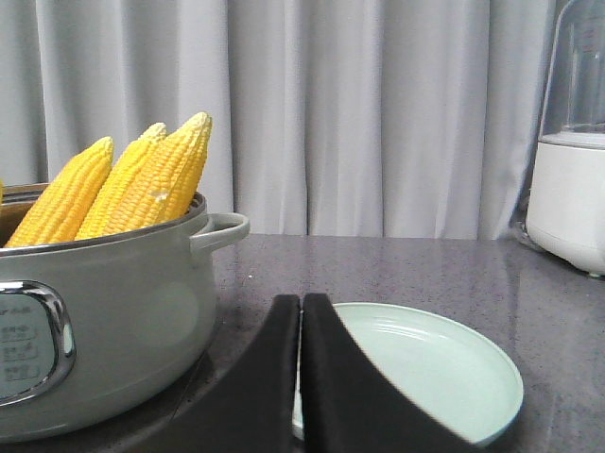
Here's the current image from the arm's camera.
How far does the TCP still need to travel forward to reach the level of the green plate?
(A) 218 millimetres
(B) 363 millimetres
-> (A)
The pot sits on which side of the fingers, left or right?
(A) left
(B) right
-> (A)
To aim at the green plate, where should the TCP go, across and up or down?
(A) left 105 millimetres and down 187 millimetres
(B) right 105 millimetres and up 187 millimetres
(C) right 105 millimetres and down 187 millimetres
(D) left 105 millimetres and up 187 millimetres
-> (C)
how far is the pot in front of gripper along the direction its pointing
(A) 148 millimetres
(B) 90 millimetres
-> (A)
